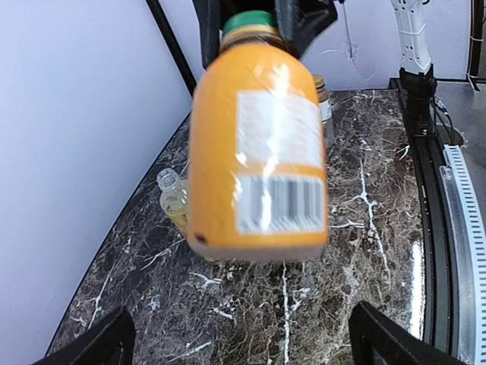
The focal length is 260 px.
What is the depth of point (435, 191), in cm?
39.9
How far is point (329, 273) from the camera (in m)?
0.384
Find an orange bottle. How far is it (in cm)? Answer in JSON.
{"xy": [259, 184], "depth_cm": 8.6}
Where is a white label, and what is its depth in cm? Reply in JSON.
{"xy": [279, 127], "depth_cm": 8.9}
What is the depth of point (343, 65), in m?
0.743
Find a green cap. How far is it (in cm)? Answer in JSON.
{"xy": [254, 17], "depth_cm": 11.1}
